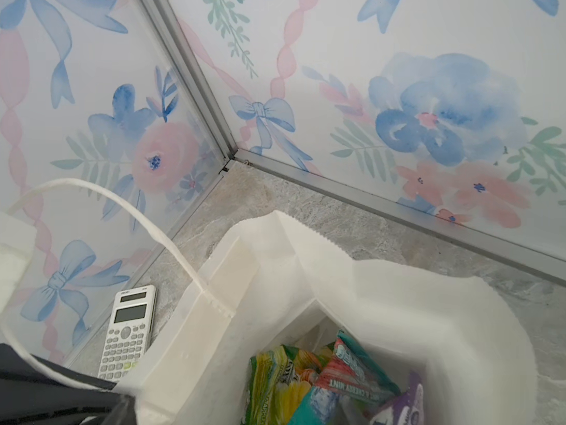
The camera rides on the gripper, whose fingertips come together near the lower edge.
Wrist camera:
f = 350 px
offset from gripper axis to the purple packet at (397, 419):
Right 11.7 centimetres; down 14.0 centimetres.
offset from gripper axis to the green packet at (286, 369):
Right 5.6 centimetres; down 19.7 centimetres.
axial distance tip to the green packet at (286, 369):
19.0 centimetres.
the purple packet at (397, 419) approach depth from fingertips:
9.7 centimetres.
